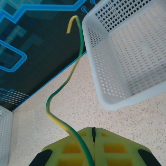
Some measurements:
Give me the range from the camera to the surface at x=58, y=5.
42.3 centimeters

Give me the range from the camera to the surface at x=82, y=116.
44.3 centimeters

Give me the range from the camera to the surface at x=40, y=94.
66.7 centimeters

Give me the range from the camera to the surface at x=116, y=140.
7.0 centimeters

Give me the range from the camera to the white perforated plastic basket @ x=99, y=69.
34.3 centimeters

